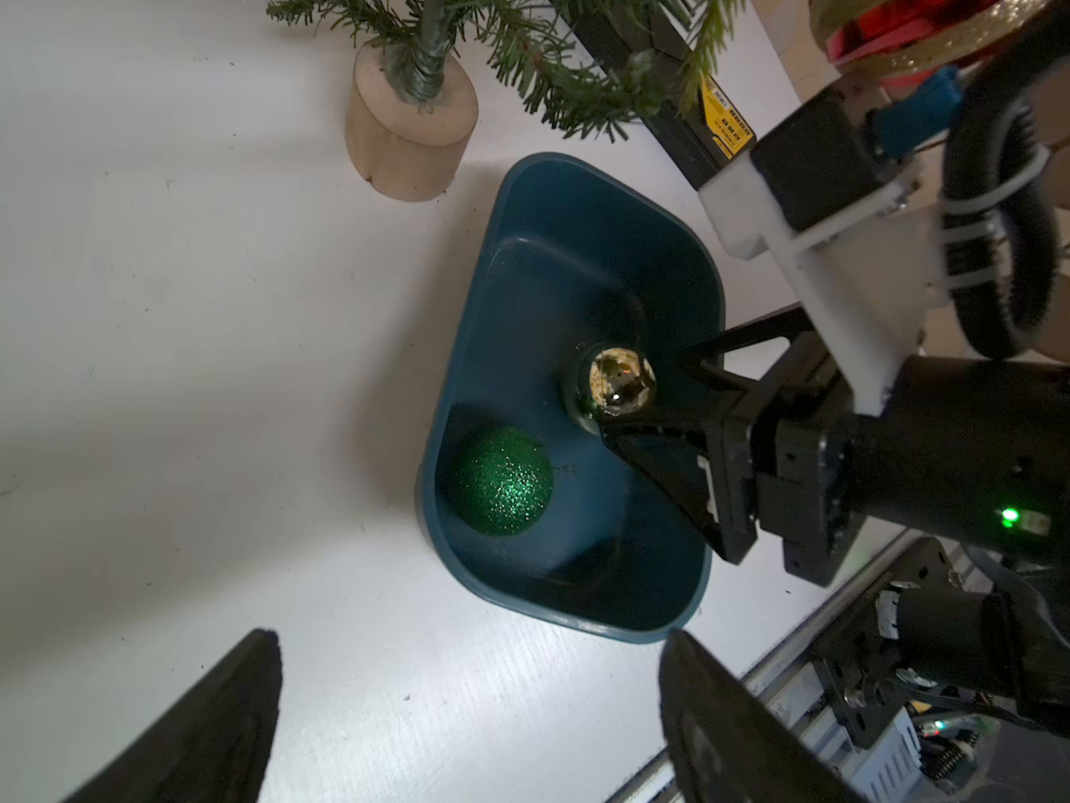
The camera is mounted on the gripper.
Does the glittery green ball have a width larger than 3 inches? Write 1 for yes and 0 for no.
0

